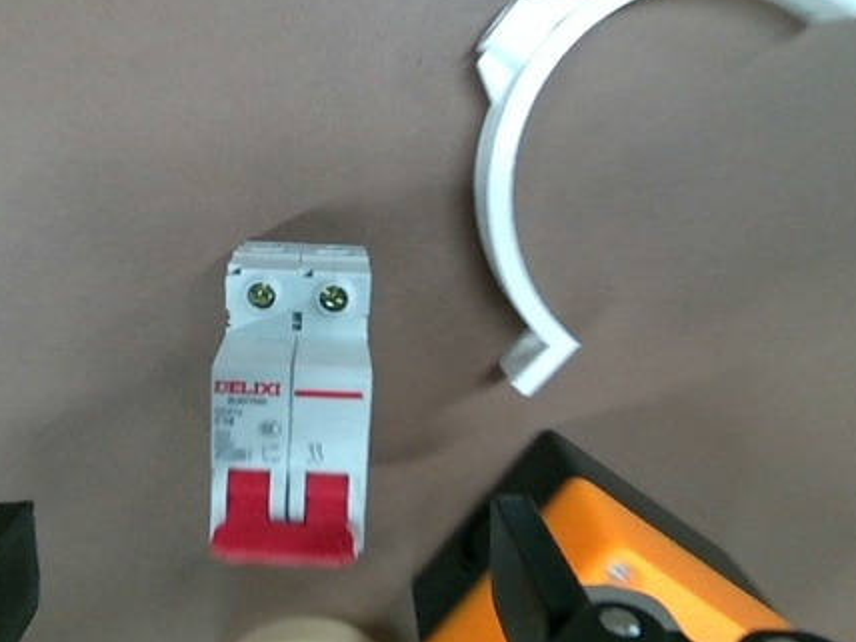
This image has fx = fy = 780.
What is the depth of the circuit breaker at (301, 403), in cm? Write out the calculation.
True size ≈ 3.5 cm
Edge pixels: (210, 401), (370, 406)
Size in the image = √((370 - 210)² + (406 - 401)²) = 160 px
Distance = focal length × true size / size in the image = 780 × 3.5 / 160 = 17.1 cm
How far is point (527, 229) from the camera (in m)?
0.224
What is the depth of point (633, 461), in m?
0.237
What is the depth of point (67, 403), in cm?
24.0
